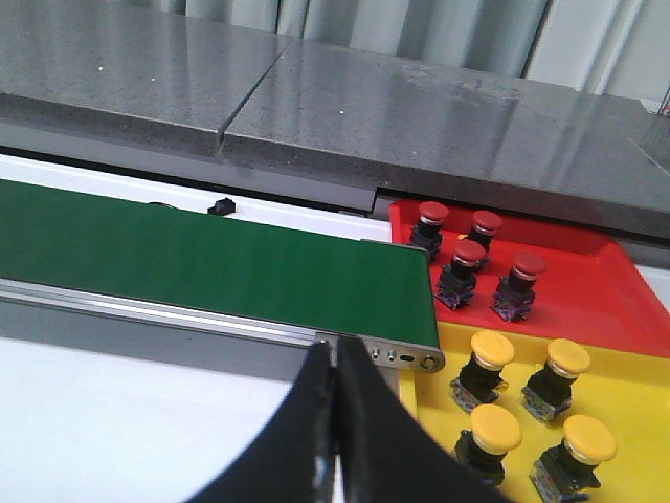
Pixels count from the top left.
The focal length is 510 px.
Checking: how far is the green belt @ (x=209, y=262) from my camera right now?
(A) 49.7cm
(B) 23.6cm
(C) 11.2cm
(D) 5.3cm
A
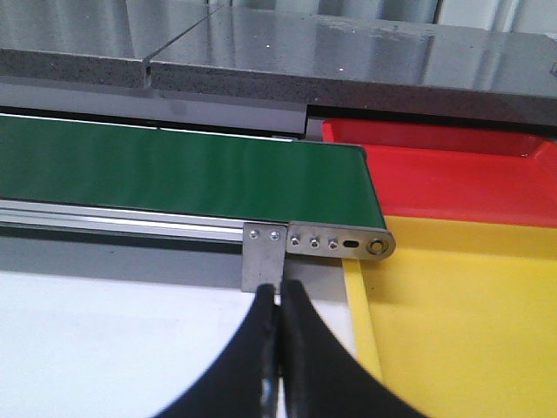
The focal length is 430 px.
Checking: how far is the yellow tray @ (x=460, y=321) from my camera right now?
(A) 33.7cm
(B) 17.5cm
A
